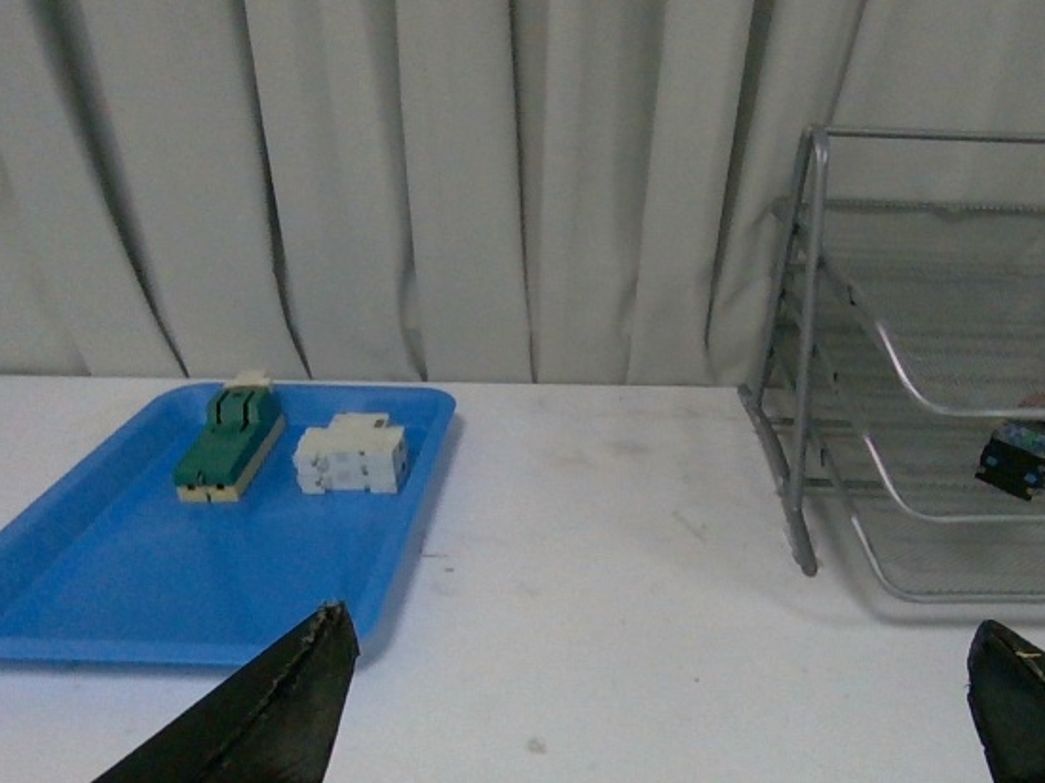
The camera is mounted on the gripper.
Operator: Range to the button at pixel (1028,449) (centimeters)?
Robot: ~49.0 cm.
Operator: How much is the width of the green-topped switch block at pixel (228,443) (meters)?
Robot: ~0.053 m.
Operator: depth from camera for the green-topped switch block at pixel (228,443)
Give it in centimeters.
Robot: ~59.4 cm.
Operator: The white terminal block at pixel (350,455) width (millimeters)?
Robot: ~84 mm.
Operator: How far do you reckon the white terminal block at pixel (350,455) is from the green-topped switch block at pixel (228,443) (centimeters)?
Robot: ~10.4 cm.
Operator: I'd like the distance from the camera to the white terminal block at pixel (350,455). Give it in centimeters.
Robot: ~57.6 cm.
